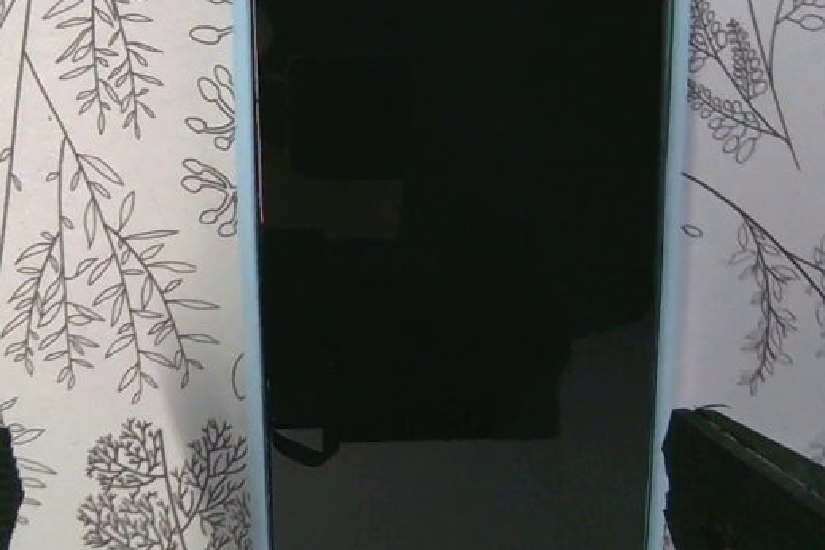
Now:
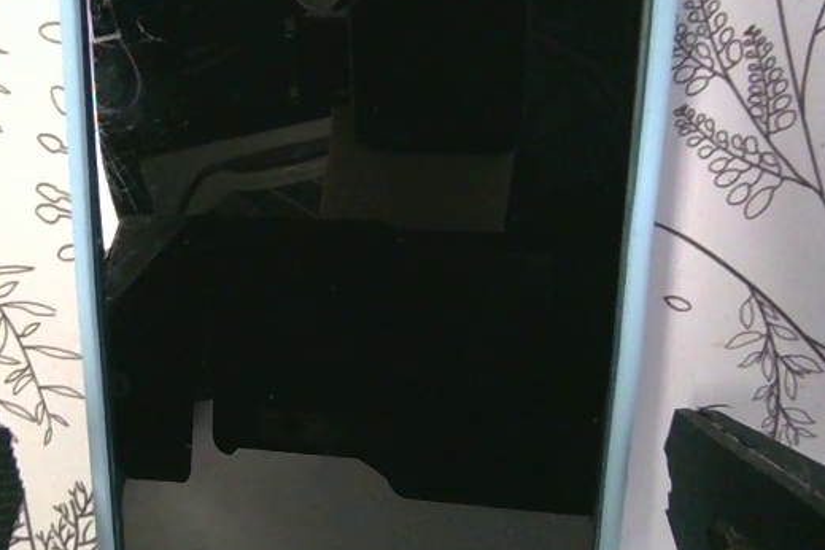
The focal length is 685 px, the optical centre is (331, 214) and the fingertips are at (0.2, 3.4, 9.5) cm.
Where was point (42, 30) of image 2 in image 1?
[192, 33]
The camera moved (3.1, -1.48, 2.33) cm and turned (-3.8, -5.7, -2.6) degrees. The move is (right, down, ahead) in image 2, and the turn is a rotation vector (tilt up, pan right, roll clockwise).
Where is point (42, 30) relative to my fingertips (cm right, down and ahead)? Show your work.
Same point in image 1: (192, 33)
Lens distortion: small
With the camera's turn undone = (192, 33) rotated by (3.8, 5.7, 2.6) degrees = (269, -18)
Parallax in x = 269 − 42 = 227 px
Pixels from centre = 269 − 331 = -62 px
Depth = (focal length × move right − pixels from centre × move ahead) ÷ parallax = (685 × 3.1 − (-62) × 2.33) ÷ 227 = (2123.5 − (-144.46)) ÷ 227 = 2267.96 ÷ 227 = 10.0 cm
Right of the camera = (x − centre x) × depth ÷ focal length = (42 − 331) × 10.0 ÷ 685 = -4.2 cm
Down from the camera = (y − centre y) × depth ÷ focal length = (30 − 214) × 10.0 ÷ 685 = -2.7 cm
From the fingertips = (right, down, depth) − fingertips = (-4.2, -2.7, 10.0) − (0.2, 3.4, 9.5) = (-4.4, -6.1, 0.5) cm
Is that point where the fingertips would close? no
